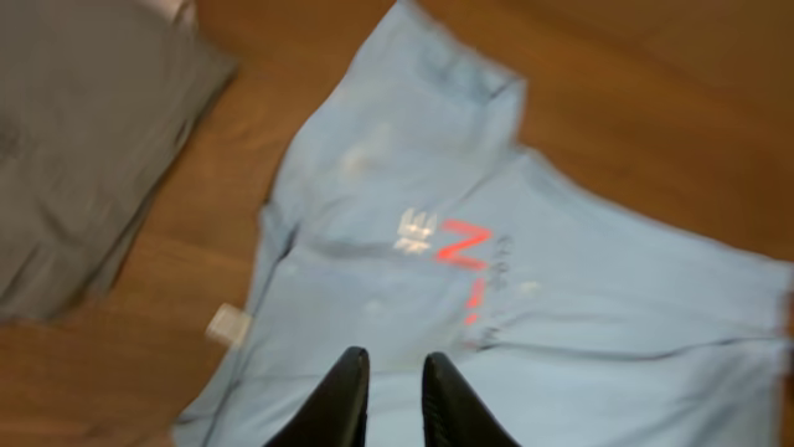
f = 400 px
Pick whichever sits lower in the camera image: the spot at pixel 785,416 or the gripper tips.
the spot at pixel 785,416
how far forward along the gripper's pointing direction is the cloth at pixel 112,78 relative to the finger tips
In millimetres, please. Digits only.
249
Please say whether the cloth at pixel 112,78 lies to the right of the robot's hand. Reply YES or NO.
NO
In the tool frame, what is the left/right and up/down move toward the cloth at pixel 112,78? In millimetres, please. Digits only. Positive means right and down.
(-217, -38)
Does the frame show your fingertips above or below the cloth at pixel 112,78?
below
